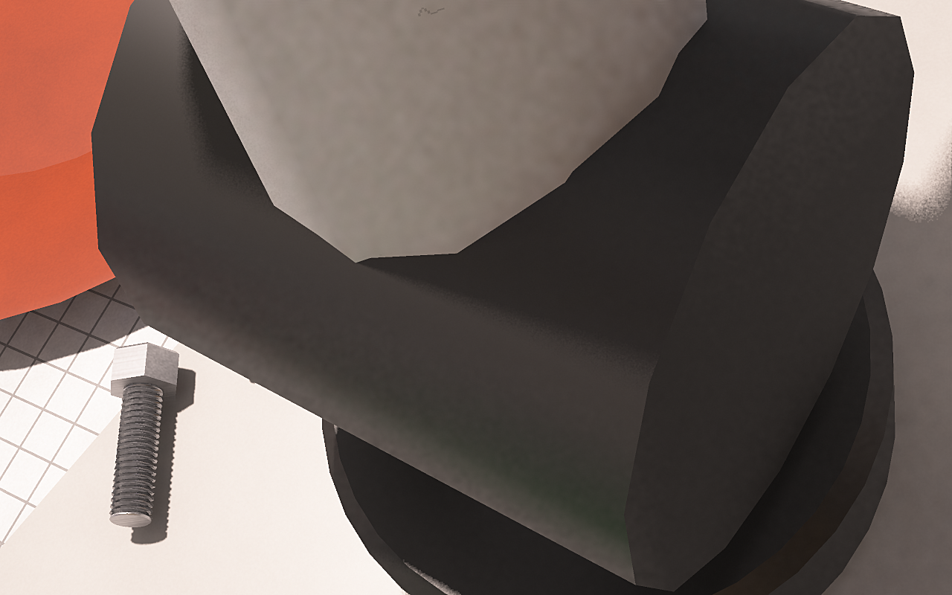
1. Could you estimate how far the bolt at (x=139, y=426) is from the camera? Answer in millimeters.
316
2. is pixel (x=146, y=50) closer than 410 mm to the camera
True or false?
True.
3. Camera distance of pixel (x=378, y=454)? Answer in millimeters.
267
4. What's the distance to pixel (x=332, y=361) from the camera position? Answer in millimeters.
186
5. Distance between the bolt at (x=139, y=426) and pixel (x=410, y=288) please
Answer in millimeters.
164
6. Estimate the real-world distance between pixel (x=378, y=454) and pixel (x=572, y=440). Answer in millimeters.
108
